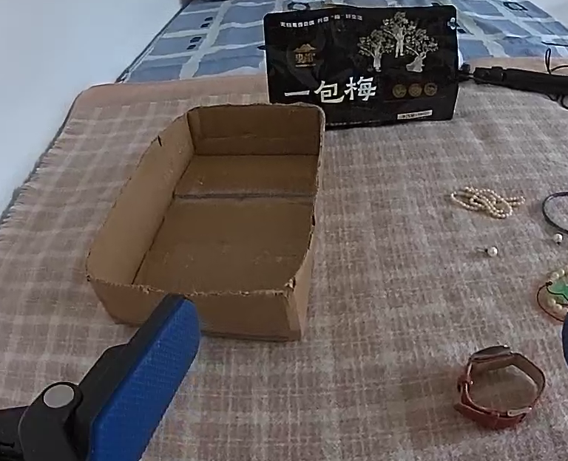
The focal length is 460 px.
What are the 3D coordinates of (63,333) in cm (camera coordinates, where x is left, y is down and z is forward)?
(19.7, 9.4, 36.5)

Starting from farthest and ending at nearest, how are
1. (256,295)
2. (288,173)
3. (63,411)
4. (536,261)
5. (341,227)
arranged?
(288,173) > (341,227) > (536,261) > (256,295) > (63,411)

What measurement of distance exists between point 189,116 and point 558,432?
0.47 m

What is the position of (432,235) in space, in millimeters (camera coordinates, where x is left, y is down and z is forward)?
(-134, 6, 401)

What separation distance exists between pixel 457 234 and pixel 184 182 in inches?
11.41

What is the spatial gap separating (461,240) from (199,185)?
10.88 inches

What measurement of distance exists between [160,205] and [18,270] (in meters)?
0.17

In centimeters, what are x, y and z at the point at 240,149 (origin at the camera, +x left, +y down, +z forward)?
(5.1, -9.2, 52.3)

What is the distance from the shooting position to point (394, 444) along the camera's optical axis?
10.69 inches

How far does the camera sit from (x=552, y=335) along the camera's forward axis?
11.95 inches

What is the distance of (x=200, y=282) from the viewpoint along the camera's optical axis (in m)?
0.39

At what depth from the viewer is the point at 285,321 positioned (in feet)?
1.04

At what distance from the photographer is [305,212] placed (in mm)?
439

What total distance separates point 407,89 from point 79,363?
1.529ft

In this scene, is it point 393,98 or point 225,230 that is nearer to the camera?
point 225,230

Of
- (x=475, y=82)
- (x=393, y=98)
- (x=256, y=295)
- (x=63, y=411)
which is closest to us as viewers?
(x=63, y=411)

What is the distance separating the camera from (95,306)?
384 mm

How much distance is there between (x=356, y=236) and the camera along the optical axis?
0.42 m

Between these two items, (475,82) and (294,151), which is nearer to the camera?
(294,151)

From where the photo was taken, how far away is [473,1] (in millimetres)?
1041

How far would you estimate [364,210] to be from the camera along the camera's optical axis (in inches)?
17.37

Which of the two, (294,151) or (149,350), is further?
(294,151)

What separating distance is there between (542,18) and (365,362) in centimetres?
104.4
